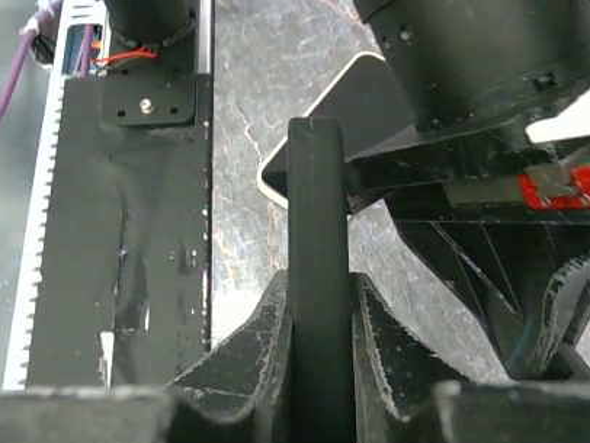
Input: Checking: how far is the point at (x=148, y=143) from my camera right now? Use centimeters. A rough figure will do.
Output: about 44 centimeters
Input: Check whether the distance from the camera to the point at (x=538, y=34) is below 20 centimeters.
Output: yes
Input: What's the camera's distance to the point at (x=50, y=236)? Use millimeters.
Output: about 413 millimeters
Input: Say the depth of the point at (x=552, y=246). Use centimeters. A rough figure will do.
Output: about 14 centimeters
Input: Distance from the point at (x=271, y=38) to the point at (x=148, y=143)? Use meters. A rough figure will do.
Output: about 0.14 meters
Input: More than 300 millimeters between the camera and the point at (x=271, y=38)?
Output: yes
